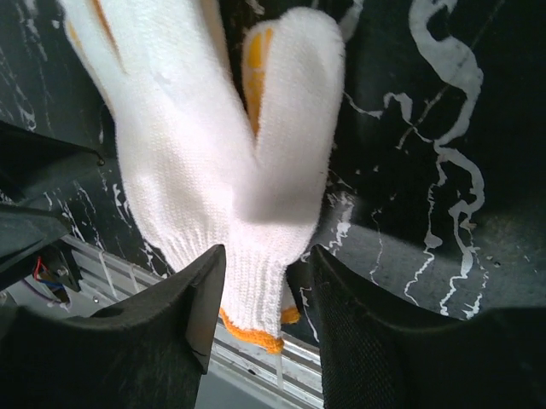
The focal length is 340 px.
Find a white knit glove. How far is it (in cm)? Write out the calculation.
Position in the image: (279, 189)
Edges: (241, 176), (325, 183)
Apparent span = sqrt((325 - 241)**2 + (183 - 176)**2) = 84 px
Actual span ~ 4.0 cm
Depth = focal length * actual span / apparent span = 340 * 4.0 / 84 = 16.2 cm
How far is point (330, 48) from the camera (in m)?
0.12
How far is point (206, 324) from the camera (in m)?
0.11
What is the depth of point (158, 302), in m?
0.08
